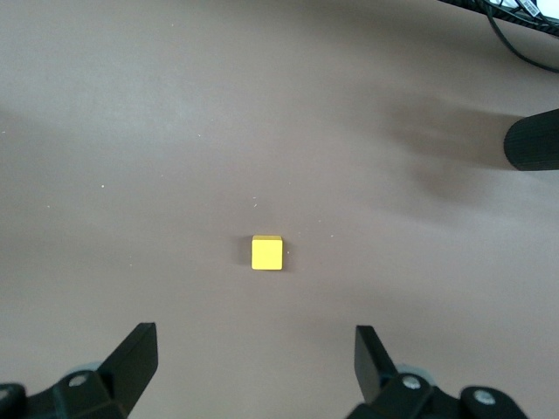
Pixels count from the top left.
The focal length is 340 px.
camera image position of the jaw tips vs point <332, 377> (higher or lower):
higher
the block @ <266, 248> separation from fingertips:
39.1 centimetres
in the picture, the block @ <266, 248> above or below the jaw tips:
above
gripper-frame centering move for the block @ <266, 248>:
left 1.0 centimetres, down 4.7 centimetres
